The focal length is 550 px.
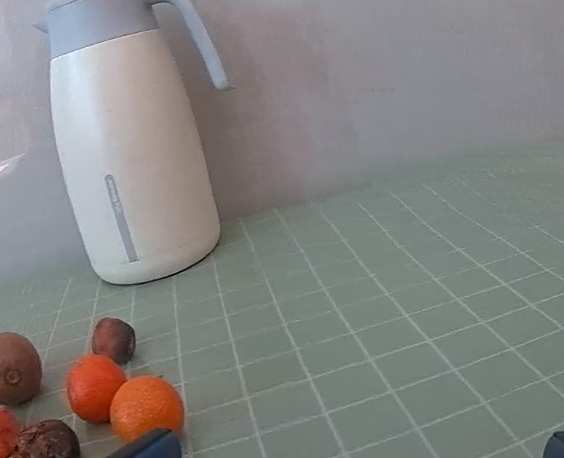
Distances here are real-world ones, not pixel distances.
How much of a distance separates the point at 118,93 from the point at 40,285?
22.2 centimetres

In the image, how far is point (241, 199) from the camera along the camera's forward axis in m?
0.591

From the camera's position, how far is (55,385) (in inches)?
13.75

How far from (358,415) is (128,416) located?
114 mm

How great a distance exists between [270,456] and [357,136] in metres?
0.411

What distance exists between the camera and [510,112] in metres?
0.614

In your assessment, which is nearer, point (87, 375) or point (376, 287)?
point (87, 375)

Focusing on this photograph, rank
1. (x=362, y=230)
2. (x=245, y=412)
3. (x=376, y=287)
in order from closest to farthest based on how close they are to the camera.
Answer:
(x=245, y=412), (x=376, y=287), (x=362, y=230)

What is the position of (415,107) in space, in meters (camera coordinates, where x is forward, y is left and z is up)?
(0.595, -0.143, 0.136)

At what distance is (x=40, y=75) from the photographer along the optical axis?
519mm

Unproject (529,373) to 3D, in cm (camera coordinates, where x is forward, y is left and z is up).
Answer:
(25.9, -12.6, -7.3)

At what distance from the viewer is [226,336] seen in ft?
1.189

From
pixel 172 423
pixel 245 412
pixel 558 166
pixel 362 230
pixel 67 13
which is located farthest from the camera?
pixel 558 166

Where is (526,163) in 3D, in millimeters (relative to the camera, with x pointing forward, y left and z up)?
(572, -266, 78)

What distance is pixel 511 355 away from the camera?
277 mm

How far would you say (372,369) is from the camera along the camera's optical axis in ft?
0.975

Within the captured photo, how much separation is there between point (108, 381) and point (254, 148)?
1.099 ft

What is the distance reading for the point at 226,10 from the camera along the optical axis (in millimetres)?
533

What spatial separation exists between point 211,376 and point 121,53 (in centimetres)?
26.4

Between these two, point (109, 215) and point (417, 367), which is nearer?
point (417, 367)

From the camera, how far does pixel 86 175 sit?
0.446 m

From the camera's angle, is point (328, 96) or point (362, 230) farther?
point (328, 96)

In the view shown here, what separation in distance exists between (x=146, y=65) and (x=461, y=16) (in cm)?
35.1
